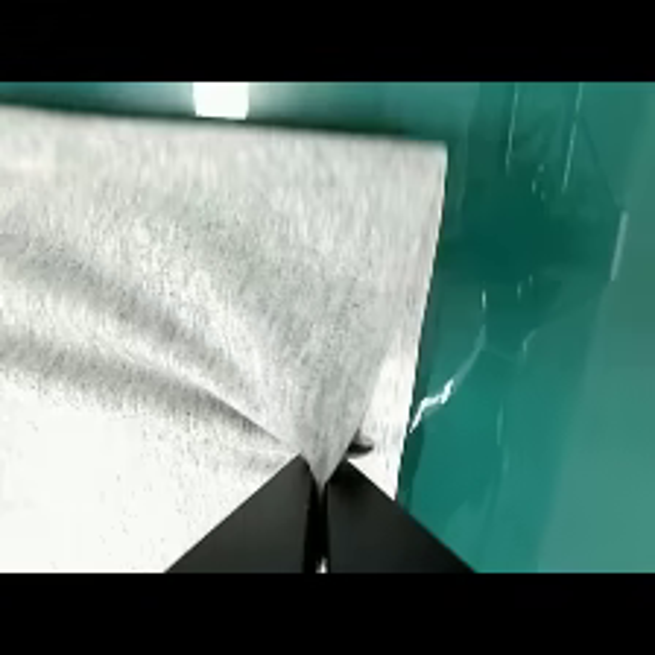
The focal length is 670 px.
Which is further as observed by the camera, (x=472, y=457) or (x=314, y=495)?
(x=472, y=457)

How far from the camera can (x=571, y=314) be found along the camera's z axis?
0.214m

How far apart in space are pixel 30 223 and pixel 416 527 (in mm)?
173

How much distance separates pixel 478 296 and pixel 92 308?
0.129 m

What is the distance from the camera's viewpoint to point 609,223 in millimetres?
200

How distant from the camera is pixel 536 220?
0.669ft

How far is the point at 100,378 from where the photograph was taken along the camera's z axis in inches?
9.37

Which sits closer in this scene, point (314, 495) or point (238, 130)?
point (314, 495)

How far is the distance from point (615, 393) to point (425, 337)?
0.064 meters

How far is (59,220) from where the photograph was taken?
22.6 cm

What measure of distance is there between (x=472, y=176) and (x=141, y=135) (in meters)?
0.104

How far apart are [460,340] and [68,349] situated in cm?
13.6

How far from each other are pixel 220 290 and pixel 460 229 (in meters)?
0.079

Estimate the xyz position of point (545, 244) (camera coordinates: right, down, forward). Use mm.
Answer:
(80, -37, 206)

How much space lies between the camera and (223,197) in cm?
21.2

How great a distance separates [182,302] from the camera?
224mm

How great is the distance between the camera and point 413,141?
20.3cm

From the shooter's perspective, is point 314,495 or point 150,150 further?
point 150,150

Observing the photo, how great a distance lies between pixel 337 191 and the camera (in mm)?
204

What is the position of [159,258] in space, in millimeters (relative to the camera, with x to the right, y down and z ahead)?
(-41, -35, 222)

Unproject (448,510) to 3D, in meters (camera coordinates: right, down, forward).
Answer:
(0.063, 0.056, 0.256)
